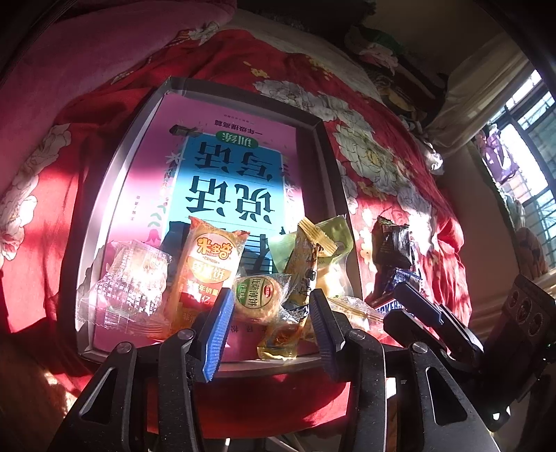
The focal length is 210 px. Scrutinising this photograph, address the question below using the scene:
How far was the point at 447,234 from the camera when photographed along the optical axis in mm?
375

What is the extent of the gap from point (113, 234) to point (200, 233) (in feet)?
0.25

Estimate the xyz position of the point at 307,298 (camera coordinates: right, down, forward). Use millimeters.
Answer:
(24, 42, 146)

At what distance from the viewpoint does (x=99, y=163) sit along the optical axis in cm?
14.9

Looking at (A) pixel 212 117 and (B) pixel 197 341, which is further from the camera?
(A) pixel 212 117

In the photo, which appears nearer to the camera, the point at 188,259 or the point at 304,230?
the point at 188,259

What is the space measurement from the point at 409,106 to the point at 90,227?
6.364ft

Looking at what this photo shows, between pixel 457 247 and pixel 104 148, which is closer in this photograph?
pixel 104 148

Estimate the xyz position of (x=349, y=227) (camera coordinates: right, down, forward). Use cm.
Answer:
(7.6, -1.1, 20.7)

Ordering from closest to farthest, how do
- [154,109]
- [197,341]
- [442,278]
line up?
[197,341]
[154,109]
[442,278]

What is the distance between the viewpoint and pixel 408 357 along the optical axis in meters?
0.06

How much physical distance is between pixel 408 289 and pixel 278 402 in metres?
0.15

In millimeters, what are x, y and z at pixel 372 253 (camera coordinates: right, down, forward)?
(122, 19, 246)

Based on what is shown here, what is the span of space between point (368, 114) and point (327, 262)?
1.655 feet

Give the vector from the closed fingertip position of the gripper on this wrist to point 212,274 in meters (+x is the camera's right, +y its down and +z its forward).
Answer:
(-0.042, -0.010, 0.010)

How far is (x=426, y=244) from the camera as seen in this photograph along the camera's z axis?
0.32 m

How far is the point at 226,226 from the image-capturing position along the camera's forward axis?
0.600ft

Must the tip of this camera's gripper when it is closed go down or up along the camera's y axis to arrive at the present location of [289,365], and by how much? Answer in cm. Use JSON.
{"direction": "down", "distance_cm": 6.1}

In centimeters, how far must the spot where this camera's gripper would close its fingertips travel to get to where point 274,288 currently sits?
1.3

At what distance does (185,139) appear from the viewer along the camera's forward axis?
197 millimetres

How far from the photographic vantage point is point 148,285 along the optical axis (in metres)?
0.11

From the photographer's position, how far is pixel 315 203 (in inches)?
9.33

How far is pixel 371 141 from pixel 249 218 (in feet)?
1.06

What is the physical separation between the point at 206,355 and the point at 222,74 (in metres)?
0.38

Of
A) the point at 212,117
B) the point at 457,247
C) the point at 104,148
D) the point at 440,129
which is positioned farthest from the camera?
the point at 440,129

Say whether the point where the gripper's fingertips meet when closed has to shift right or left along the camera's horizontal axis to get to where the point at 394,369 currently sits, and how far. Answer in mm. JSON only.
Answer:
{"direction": "right", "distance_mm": 47}

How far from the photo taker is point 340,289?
6.72 inches
